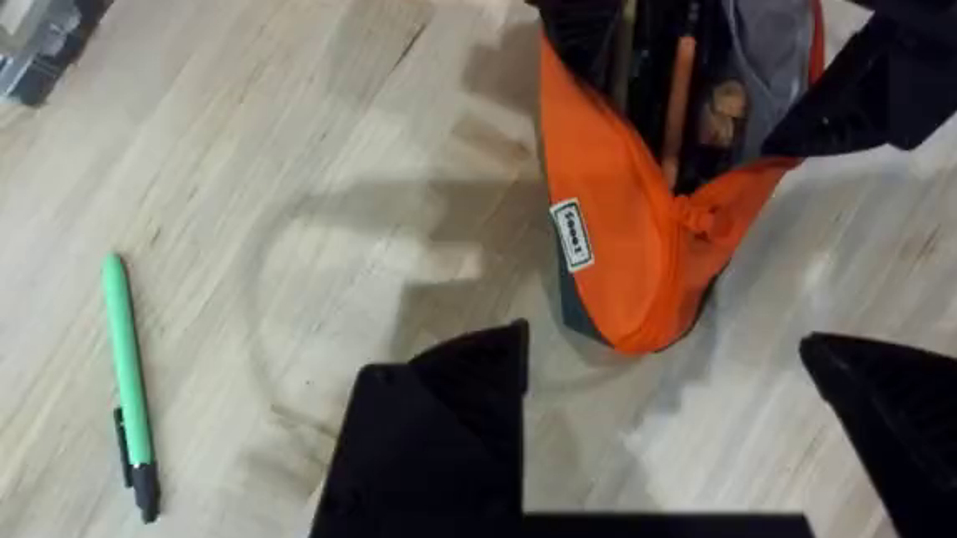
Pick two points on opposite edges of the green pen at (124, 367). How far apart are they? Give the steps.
True size: about 14.4 cm
Edges: (107, 256), (148, 522)
Size in pixels = sqrt((148 - 107)^2 + (522 - 256)^2) = 269 px
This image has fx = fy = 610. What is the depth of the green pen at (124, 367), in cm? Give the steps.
Distance from the camera = focal length * true size / size in pixels = 610 * 14.4 / 269 = 32.7 cm
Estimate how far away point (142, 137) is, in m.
0.328
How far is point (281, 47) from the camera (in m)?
0.336
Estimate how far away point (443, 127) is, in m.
0.350
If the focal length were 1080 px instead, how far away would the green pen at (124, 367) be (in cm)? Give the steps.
Distance from the camera = focal length * true size / size in pixels = 1080 * 14.4 / 269 = 57.8 cm
